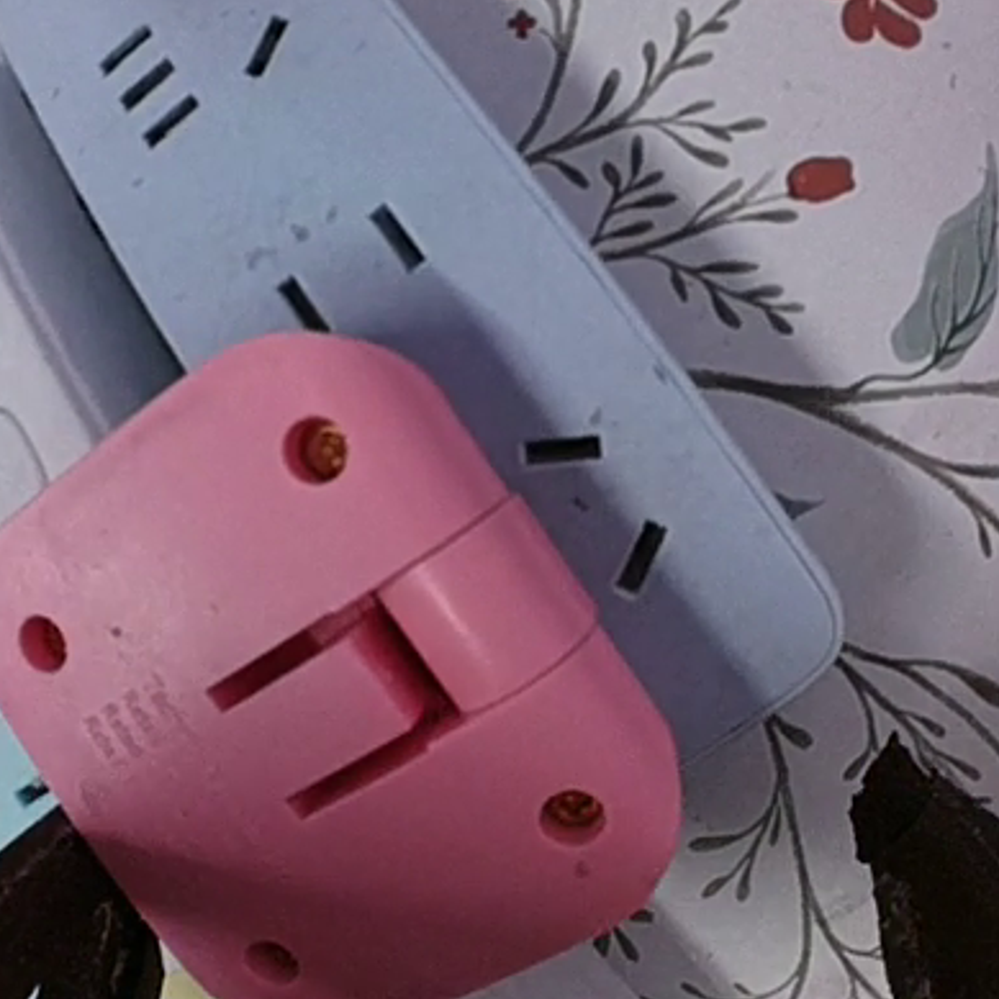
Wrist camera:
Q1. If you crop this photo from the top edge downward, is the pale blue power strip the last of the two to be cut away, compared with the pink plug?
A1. no

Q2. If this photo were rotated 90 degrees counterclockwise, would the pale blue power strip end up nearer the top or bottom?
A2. bottom

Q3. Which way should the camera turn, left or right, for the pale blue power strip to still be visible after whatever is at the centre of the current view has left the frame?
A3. left

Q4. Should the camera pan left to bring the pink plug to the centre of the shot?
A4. yes

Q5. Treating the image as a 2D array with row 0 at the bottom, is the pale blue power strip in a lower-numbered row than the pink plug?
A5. no

